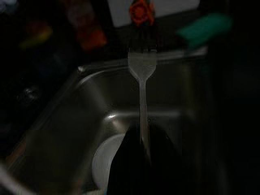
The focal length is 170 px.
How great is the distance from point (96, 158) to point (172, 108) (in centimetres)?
27.3

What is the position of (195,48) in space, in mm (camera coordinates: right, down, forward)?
(159, -119, 400)

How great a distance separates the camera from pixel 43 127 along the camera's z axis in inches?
14.94

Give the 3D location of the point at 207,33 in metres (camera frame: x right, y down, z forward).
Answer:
(0.187, -0.155, 0.399)

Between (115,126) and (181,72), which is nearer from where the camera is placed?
(181,72)

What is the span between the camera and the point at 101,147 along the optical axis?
459mm

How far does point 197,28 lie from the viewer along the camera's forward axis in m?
0.394

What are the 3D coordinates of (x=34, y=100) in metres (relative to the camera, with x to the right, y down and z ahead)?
(-0.244, 0.008, 0.421)

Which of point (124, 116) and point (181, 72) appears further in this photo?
point (124, 116)

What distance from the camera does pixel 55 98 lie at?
42.7cm

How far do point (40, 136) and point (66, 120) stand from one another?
0.087 metres

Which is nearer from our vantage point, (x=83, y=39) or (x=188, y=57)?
(x=188, y=57)

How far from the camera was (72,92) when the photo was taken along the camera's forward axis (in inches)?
18.35

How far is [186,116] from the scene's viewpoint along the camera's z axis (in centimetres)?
49.5

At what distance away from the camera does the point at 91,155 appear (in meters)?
0.503

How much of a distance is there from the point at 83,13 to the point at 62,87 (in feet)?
0.812

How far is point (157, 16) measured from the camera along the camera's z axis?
0.581m

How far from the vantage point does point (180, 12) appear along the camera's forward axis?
0.540 m

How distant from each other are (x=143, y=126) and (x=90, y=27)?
1.763ft

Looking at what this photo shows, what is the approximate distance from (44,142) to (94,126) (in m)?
0.182

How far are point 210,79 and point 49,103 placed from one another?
0.376 m
